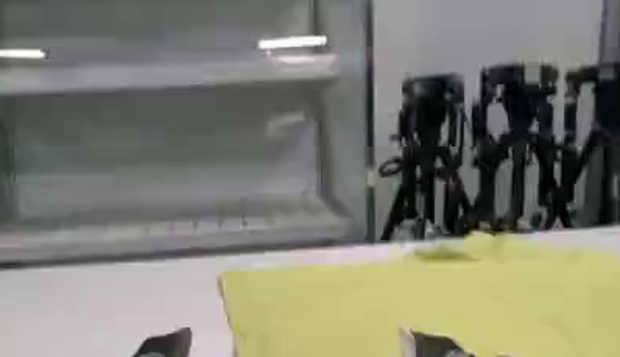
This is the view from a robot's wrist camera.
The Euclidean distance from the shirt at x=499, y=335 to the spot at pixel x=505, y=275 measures 7.1 in.
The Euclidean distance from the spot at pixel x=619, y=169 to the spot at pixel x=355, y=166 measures 30.7 in.
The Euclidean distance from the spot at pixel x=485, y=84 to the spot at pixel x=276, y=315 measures 41.7 in.
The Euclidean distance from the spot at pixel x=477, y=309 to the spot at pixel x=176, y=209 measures 40.0 in.
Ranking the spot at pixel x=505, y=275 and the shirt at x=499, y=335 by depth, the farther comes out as the spot at pixel x=505, y=275.
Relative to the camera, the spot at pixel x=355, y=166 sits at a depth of 46.1 in.
